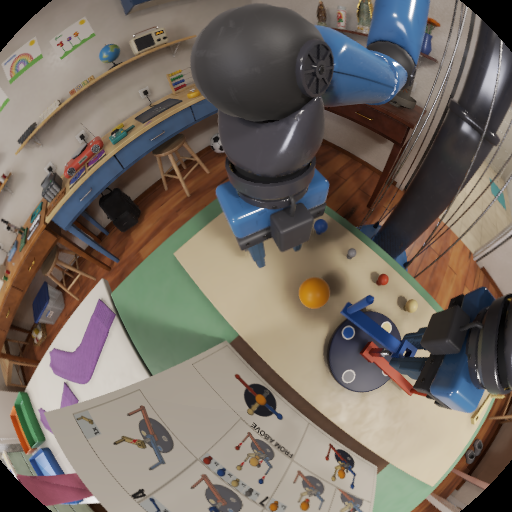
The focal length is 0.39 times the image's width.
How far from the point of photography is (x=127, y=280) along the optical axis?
402 mm

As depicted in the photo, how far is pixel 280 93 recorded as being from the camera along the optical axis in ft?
0.21

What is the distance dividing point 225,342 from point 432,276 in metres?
1.55

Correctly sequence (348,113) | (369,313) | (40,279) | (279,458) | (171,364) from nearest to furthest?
1. (279,458)
2. (369,313)
3. (171,364)
4. (348,113)
5. (40,279)

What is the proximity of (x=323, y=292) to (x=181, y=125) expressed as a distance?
4.301ft

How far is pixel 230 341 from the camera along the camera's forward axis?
1.071ft

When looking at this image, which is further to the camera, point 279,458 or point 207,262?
point 207,262

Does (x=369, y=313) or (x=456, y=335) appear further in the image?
(x=369, y=313)

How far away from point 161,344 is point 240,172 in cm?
35.6

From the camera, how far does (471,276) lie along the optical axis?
966 mm

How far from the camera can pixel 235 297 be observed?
0.35m

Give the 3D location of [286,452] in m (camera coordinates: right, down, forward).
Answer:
(0.042, 0.268, 0.171)

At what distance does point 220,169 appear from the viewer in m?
1.69

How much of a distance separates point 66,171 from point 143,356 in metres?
1.28

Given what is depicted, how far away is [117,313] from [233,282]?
0.30 meters

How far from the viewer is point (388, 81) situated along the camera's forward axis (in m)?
0.12

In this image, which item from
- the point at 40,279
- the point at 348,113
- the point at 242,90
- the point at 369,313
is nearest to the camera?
the point at 242,90

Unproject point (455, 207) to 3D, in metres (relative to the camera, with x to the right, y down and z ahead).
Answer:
(2.083, -0.506, 1.256)

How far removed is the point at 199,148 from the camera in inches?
70.00

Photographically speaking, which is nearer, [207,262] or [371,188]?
[207,262]

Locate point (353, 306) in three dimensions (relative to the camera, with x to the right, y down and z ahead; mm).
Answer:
(106, 55, 192)

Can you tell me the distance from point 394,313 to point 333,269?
0.15 metres

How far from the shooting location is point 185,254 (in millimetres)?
401
